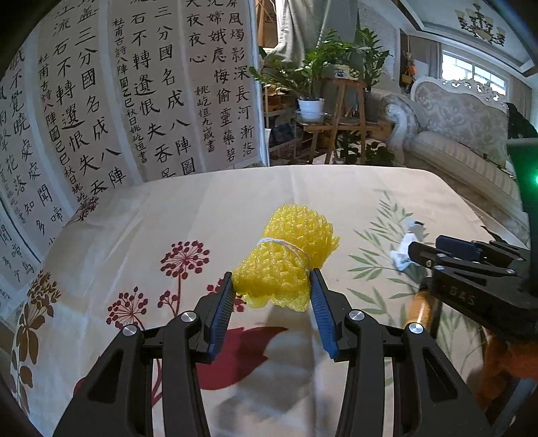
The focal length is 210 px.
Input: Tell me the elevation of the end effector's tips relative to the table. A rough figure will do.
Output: 2 in
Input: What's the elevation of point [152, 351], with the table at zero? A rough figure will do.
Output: 3 in
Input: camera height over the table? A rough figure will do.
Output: 6 in
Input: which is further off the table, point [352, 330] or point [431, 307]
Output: point [352, 330]
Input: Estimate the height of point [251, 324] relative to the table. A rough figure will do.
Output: 0 in
